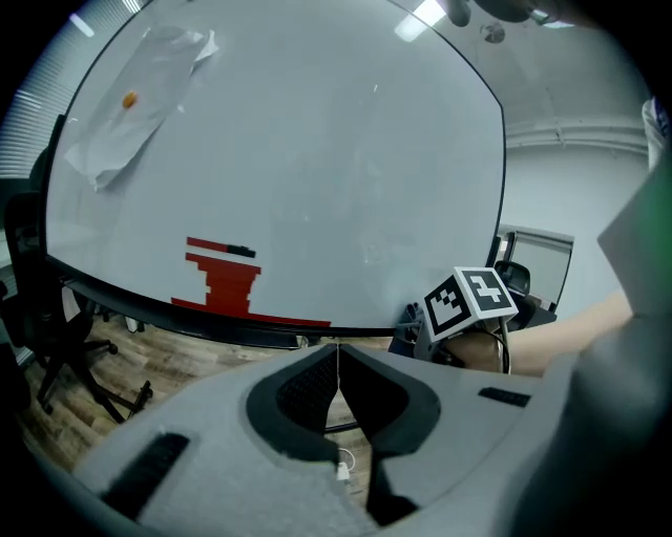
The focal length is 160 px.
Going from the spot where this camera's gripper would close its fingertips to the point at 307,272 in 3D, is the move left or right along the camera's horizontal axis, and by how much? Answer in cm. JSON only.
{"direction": "left", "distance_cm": 4.9}

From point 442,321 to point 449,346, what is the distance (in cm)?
3.9

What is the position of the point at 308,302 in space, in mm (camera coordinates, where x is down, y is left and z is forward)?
(52, 43, 240)

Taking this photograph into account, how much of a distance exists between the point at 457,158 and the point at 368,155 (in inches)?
9.06

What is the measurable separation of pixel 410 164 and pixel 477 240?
0.299 meters

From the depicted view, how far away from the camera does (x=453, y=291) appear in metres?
0.153

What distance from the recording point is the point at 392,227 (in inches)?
9.63

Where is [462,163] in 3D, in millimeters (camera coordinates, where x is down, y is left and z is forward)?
(-235, -280, 256)

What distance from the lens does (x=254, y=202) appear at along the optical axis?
175 mm

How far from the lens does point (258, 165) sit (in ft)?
0.532

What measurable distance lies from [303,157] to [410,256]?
234 mm

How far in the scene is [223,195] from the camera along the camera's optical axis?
15.9cm

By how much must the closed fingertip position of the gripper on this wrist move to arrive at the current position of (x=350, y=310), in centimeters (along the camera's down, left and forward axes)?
(2.0, -1.7, 16.0)

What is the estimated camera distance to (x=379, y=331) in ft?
1.026

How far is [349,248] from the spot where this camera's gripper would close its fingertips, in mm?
149

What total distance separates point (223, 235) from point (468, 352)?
1.070 feet

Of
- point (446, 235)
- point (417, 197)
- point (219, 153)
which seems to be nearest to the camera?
point (219, 153)

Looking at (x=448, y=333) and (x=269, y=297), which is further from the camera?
(x=269, y=297)

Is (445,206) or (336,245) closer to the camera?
(336,245)

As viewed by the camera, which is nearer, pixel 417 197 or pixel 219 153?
pixel 219 153

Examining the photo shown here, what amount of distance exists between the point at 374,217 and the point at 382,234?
0.101 feet

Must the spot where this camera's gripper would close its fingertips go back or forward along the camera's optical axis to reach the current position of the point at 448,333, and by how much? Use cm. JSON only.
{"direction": "forward", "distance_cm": 3.4}

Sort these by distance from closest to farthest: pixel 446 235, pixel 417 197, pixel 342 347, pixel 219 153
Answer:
pixel 342 347
pixel 219 153
pixel 417 197
pixel 446 235

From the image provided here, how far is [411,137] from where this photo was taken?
0.683 ft

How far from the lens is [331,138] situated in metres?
0.177

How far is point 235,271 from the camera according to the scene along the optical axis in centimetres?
19.2

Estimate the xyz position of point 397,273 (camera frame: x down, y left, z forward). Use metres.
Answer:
(0.008, -0.112, 0.277)
